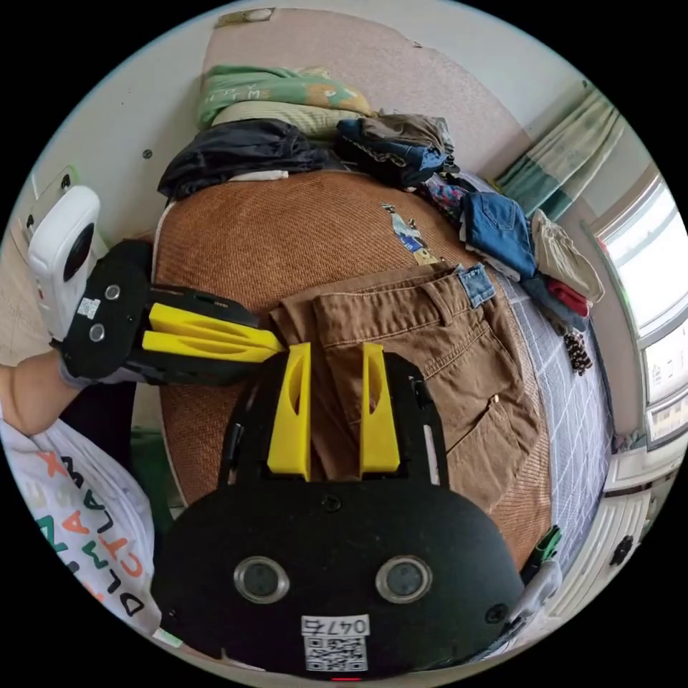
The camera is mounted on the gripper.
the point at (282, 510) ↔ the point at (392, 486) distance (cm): 3
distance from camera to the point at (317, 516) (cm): 4
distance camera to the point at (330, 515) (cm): 4
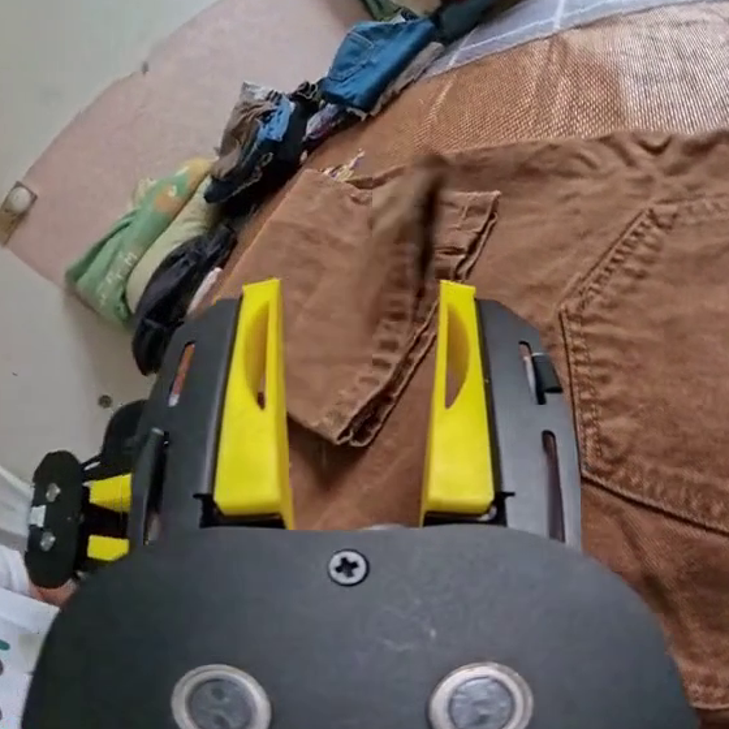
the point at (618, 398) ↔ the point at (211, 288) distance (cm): 92
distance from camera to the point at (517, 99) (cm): 42
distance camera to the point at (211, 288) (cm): 89
